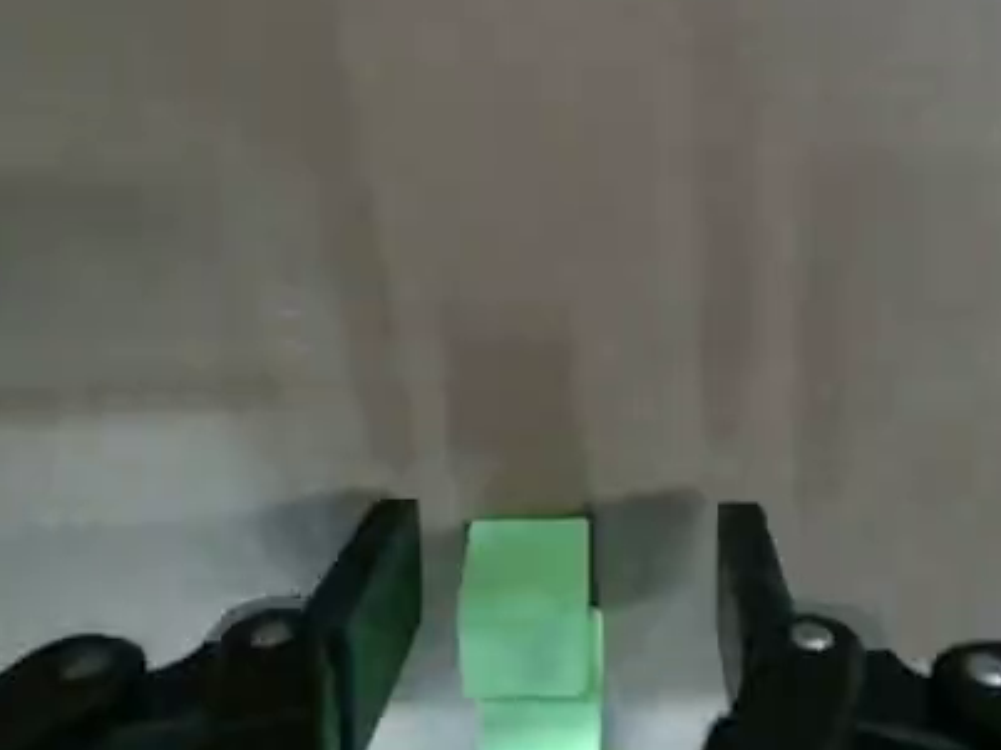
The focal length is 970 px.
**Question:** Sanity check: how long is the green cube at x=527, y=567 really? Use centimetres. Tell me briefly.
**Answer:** A ruler laid along the green cube at x=527, y=567 would read about 2.6 cm.

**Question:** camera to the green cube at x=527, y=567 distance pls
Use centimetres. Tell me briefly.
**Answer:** The estimated depth of the green cube at x=527, y=567 from the camera is 14.5 cm.

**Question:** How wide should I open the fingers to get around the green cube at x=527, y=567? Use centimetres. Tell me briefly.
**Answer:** Width-wise, the green cube at x=527, y=567 comes in at 1.8 cm.

